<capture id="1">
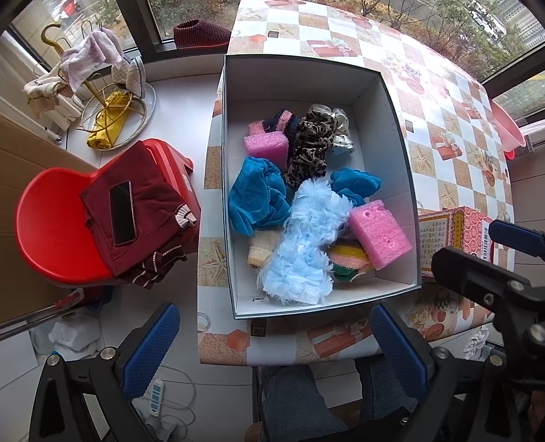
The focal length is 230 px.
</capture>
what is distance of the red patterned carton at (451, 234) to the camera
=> 7.3 inches from the camera.
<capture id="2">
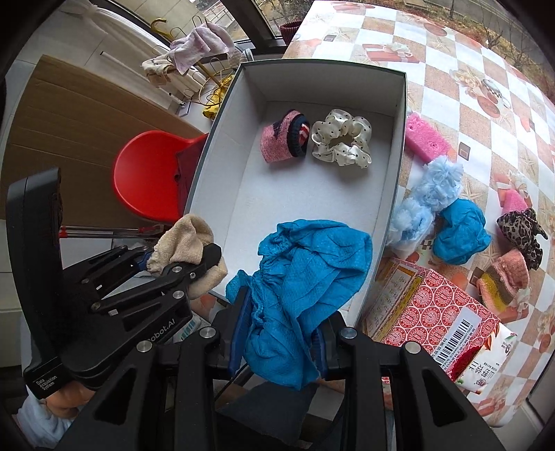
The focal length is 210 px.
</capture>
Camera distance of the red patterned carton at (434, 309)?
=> It's roughly 3.9 inches from the lens.
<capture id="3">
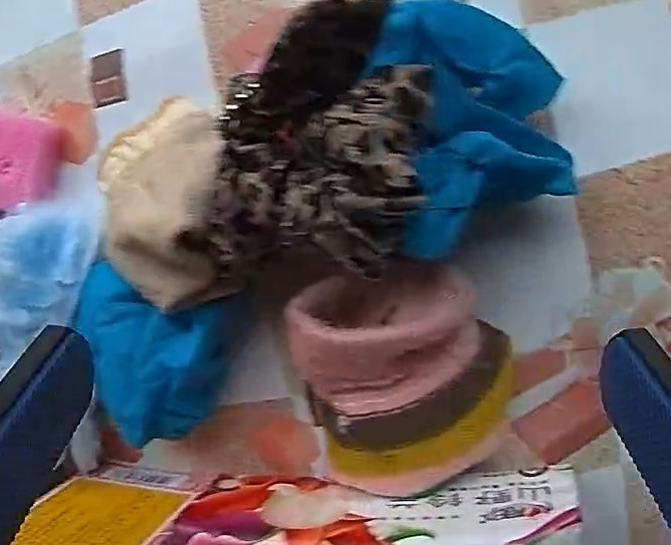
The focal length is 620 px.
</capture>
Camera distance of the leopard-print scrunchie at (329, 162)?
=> Maybe 6.5 inches.
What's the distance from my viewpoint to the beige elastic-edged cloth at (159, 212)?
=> It's 7.8 inches away.
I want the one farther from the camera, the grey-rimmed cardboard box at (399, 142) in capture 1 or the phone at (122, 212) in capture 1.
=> It's the phone.
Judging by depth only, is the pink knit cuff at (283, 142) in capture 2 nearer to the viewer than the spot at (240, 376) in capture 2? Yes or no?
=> yes
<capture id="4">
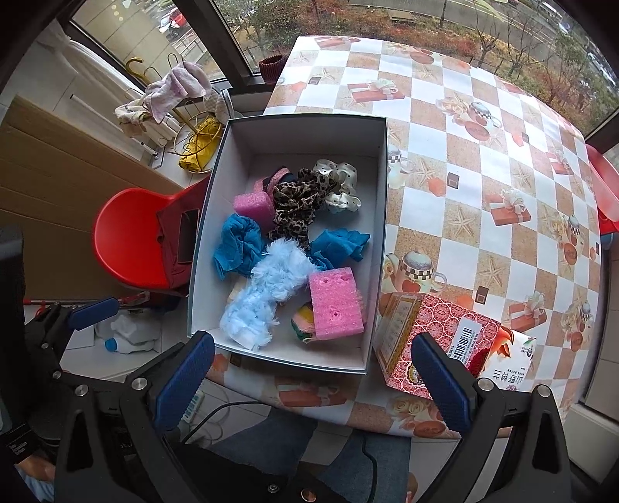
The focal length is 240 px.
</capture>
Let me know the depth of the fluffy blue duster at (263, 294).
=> 10.2 inches or so.
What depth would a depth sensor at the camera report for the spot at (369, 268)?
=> Estimated at 12.3 inches.
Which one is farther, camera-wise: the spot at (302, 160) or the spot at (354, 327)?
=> It would be the spot at (302, 160).
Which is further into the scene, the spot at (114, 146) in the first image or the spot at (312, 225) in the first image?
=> Looks like the spot at (114, 146) in the first image.
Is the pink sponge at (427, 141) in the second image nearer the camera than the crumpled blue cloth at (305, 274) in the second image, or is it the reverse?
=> The crumpled blue cloth, it seems.
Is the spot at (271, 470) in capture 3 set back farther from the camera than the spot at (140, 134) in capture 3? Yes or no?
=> yes
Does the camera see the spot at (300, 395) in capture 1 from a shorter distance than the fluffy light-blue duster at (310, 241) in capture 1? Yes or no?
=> no
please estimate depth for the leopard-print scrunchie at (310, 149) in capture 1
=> 9.0 inches from the camera.
